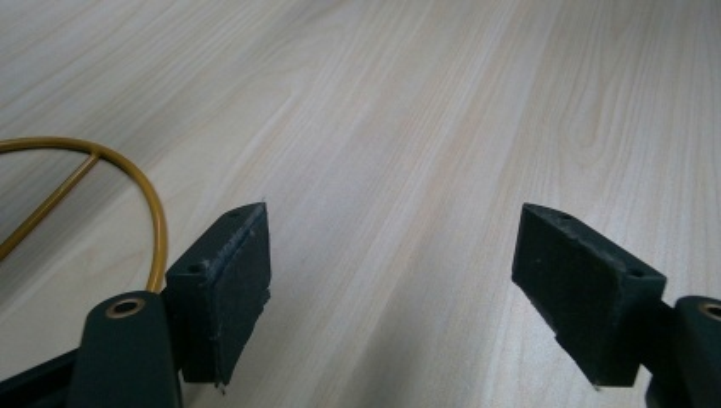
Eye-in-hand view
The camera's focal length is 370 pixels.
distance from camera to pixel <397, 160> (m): 0.188
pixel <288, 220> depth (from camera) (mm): 171
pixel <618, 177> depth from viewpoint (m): 0.183
